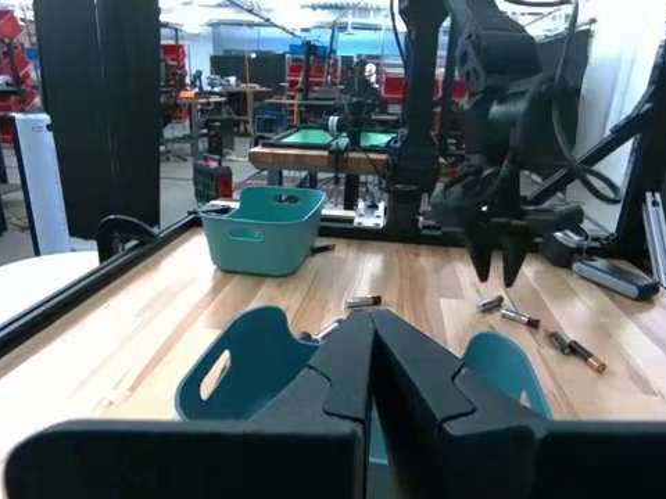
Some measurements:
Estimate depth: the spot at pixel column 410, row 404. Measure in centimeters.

7.4 centimeters

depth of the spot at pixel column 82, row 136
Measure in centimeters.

280.9 centimeters

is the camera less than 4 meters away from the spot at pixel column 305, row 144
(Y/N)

Y

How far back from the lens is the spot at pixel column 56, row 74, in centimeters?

267.7 centimeters

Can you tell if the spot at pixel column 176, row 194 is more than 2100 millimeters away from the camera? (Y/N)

Y

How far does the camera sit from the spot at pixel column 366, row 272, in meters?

0.642 meters

